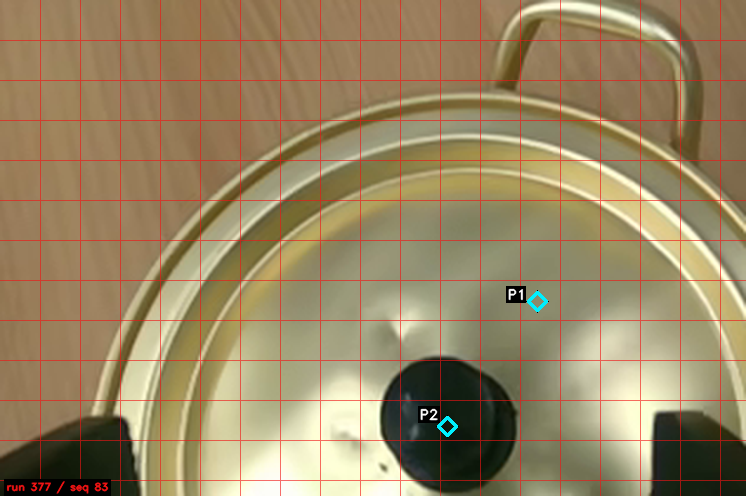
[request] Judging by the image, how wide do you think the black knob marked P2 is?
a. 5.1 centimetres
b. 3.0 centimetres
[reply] b.
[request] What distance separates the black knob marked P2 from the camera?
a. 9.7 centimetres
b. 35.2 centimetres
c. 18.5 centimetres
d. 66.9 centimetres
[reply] c.
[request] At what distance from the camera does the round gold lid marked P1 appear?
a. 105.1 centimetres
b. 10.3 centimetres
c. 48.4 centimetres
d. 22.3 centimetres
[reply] d.
